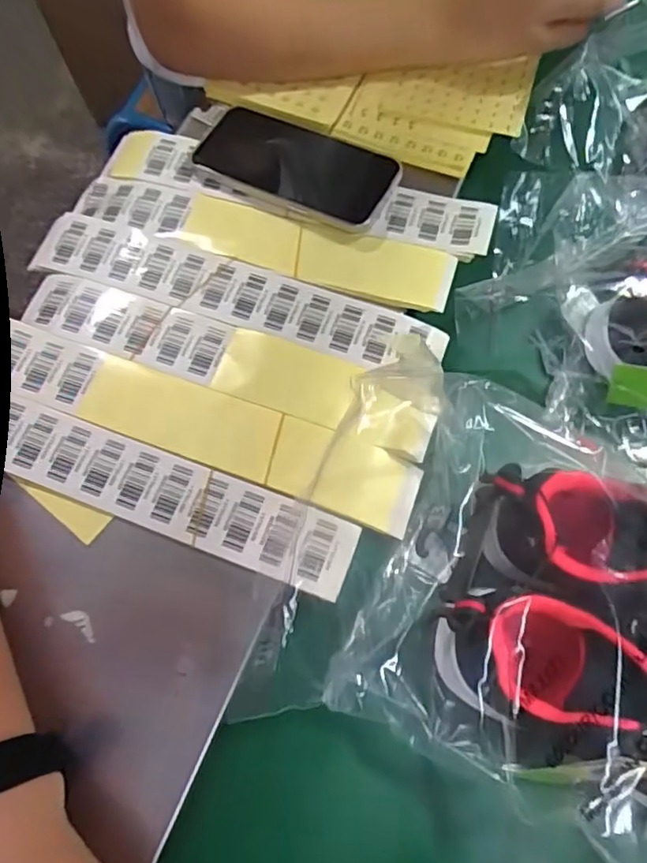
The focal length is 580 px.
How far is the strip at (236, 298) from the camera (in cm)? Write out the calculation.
Edges: (44, 237), (443, 354)
Physical size ≈ 31.8 cm
Apparent size = √((443 - 44)² + (354 - 237)²) = 416 px
Distance from the camera = focal length · physical size / apparent size = 580 · 31.8 / 416 = 44.3 cm
